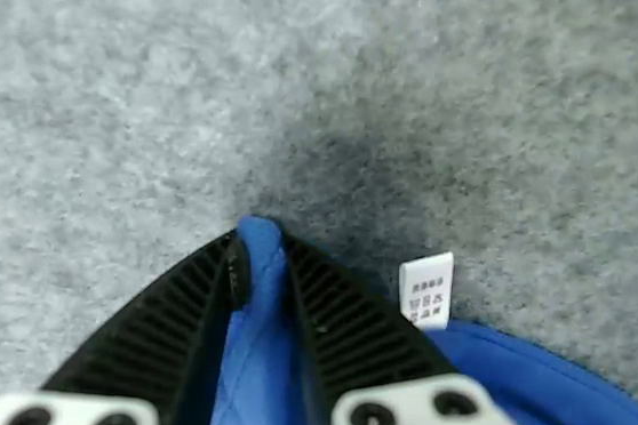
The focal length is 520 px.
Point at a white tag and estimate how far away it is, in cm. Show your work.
Location: (425, 290)
Edge pixels: (399, 290), (451, 290)
Apparent size = 451 − 399 = 52 px
True size ≈ 1.3 cm
Depth = focal length × true size ÷ apparent size = 520 × 1.3 ÷ 52 = 13.0 cm
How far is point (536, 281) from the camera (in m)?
0.131
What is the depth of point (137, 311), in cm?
9.9
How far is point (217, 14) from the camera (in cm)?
10.5
